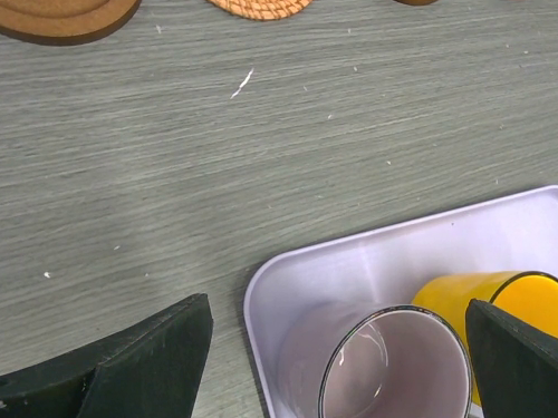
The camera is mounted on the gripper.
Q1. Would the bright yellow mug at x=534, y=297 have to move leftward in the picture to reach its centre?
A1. Yes.

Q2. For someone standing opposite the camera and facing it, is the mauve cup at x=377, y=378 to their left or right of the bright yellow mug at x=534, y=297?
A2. Right.

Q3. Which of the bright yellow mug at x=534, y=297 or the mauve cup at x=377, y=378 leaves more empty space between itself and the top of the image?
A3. The mauve cup.

